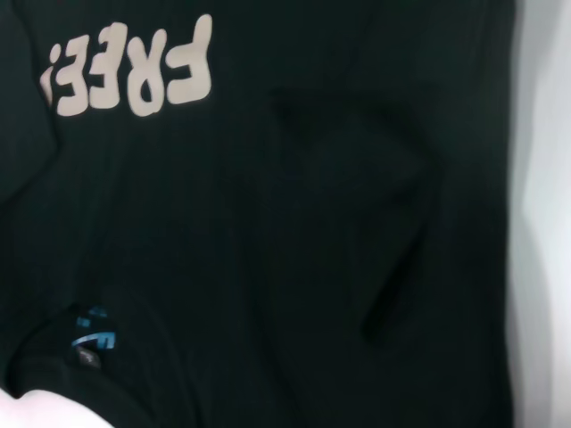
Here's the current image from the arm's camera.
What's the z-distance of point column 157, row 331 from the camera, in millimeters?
It's about 311 mm away.
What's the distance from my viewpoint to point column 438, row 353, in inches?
Its depth is about 9 in.
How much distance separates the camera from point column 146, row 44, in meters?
Looks like 0.33 m.
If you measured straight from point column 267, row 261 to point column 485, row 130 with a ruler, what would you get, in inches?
About 5 in.
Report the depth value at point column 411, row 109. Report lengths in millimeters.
Around 226 mm.
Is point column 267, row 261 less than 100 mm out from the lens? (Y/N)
N
